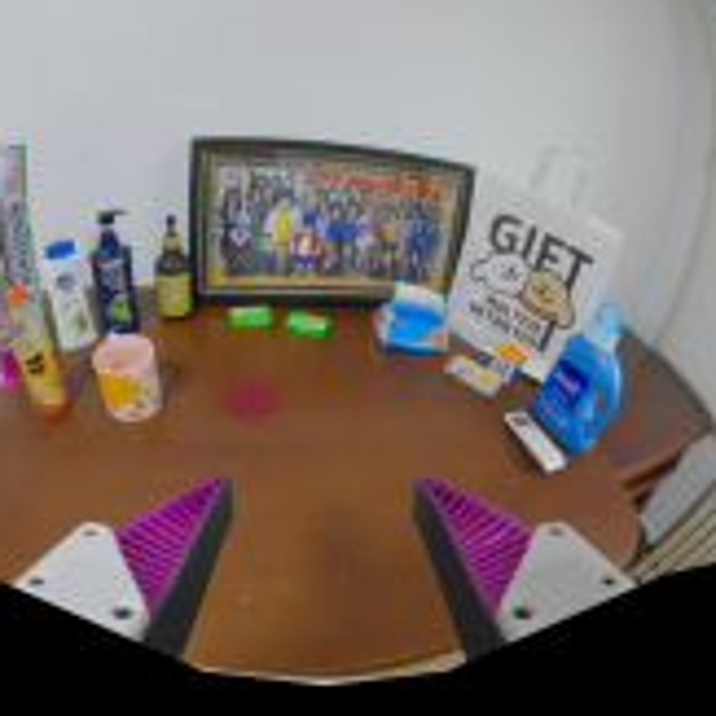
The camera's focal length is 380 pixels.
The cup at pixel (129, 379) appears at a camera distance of 45.1 cm.
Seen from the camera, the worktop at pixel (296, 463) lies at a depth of 49.7 cm.
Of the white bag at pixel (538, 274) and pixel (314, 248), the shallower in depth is the white bag at pixel (538, 274).
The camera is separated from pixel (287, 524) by 42.0 cm.
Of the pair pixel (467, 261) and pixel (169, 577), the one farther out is pixel (467, 261).
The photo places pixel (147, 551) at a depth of 8.7 cm.
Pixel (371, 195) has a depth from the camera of 76.8 cm.
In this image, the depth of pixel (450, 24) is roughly 59.4 cm.
